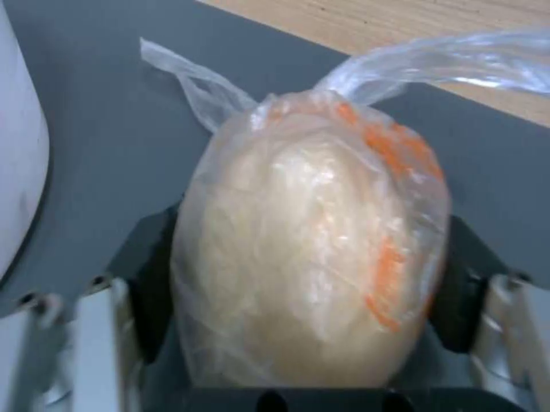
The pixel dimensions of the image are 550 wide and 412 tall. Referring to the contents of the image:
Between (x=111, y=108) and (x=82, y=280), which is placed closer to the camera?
(x=82, y=280)

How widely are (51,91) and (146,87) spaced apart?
0.185 feet

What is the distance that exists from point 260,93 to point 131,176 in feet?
0.270

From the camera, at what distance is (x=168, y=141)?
0.499 ft

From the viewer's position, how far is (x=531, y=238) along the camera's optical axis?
0.430 feet

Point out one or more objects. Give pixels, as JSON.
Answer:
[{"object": "plastic-wrapped ball", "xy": [309, 240]}]

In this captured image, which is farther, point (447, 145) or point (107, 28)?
point (107, 28)

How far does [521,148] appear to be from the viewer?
159 mm

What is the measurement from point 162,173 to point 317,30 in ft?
0.478

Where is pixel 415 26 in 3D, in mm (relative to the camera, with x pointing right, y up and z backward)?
(113, 108, -224)

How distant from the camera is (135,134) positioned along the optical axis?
15.3 cm

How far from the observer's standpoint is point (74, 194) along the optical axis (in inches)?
5.24

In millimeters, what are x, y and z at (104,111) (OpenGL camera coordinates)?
(-99, 41, -161)

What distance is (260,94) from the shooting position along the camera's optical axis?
0.566 feet

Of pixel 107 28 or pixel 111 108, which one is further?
pixel 107 28

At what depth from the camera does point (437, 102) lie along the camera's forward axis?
0.575 feet

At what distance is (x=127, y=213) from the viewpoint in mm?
129
